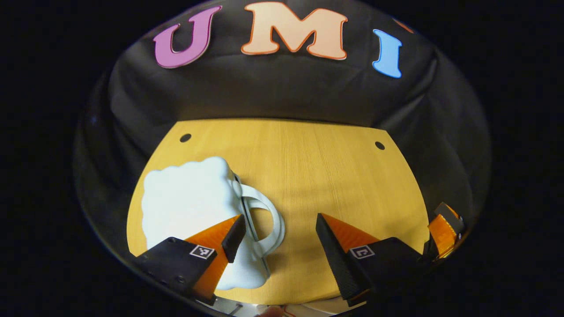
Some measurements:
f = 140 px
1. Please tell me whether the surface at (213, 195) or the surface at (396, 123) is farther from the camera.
The surface at (396, 123).
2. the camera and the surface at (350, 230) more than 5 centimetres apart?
Yes.
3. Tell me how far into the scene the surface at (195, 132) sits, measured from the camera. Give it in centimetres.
Around 51.7 centimetres.
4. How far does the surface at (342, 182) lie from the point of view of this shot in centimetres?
Around 41.5 centimetres.
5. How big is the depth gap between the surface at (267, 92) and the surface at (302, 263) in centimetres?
Around 20.9 centimetres.
